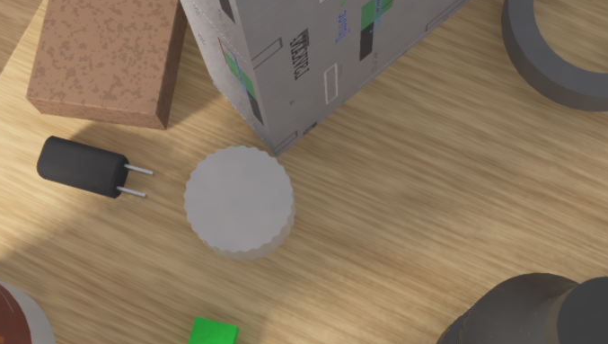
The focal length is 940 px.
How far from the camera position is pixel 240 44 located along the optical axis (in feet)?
1.22

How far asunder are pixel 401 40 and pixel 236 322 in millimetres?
175

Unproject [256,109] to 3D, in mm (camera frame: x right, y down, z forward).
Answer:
(-23, -30, 456)

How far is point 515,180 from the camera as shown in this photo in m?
0.51

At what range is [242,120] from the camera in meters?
0.52

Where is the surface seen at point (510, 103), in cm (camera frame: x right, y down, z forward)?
(11.5, -3.8, 52.0)

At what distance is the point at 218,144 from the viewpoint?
521 millimetres

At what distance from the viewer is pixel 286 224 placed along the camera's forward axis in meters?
0.48

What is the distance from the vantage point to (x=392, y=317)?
0.49 m

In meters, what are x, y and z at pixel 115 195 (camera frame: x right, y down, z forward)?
(-0.101, 0.013, 0.505)

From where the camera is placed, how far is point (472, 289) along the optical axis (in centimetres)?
49.5

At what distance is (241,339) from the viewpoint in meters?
0.49

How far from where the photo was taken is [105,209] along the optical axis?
515 millimetres
